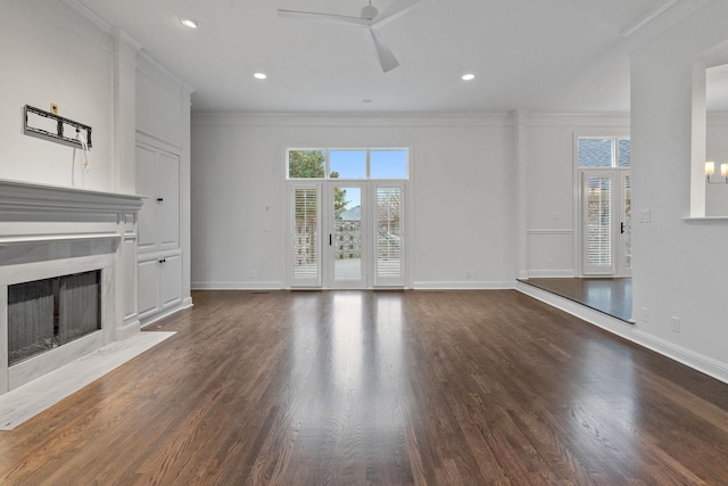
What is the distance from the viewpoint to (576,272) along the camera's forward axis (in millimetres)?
6695

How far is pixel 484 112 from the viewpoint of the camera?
659cm

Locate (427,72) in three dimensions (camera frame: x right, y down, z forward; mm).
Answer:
(833, -2251, 4816)

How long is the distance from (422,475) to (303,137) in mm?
5981

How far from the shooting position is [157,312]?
4.54m

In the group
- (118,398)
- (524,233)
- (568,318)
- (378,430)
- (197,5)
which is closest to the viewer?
(378,430)

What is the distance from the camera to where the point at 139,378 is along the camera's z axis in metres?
2.77

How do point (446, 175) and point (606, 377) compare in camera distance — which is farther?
point (446, 175)

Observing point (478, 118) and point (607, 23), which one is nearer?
point (607, 23)

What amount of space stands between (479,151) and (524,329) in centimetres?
373

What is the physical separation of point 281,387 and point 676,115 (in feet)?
13.1

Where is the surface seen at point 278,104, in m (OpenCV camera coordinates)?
(-1.43, -2.30, 6.06)

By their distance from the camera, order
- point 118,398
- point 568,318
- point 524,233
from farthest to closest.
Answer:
point 524,233, point 568,318, point 118,398

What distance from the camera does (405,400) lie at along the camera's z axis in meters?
2.38

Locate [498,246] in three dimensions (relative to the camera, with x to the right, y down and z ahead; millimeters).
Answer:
(2478, 63, 6711)

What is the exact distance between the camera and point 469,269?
6.69 metres

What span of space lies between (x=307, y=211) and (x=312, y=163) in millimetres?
896

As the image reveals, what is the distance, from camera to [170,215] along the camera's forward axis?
4.85 metres

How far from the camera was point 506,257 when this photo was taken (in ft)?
22.0

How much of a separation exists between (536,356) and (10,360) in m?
4.05

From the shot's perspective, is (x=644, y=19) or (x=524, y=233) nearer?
(x=644, y=19)

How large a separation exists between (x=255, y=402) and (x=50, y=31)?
3448 mm

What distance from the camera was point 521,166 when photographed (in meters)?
6.53
